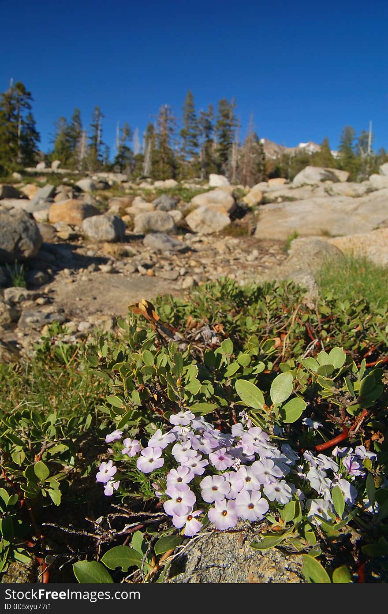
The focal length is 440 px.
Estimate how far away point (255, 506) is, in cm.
30.3
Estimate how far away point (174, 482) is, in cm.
32.4
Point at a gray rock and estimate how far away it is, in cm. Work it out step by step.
Location: (234, 561)
Endpoints: (176, 560), (301, 563)
Span in pixels = sqrt((301 - 176)^2 + (563 - 560)^2) = 125 px
Real span: about 9.5 cm
Distance = focal length * real span / span in pixels = 440 * 9.5 / 125 = 33.4 cm
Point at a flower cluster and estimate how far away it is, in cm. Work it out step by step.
Location: (236, 474)
Endpoints: (101, 464), (364, 486)
Span in pixels = sqrt((364 - 101)^2 + (486 - 464)^2) = 264 px
Real span: about 20.1 cm
Distance = focal length * real span / span in pixels = 440 * 20.1 / 264 = 33.5 cm
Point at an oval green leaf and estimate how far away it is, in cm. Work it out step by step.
Location: (121, 558)
Endpoints: (102, 558), (142, 558)
Span in pixels = 142 - 102 = 40 px
Real span: about 2.9 cm
Distance = focal length * real span / span in pixels = 440 * 2.9 / 40 = 31.9 cm
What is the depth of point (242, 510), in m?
0.301
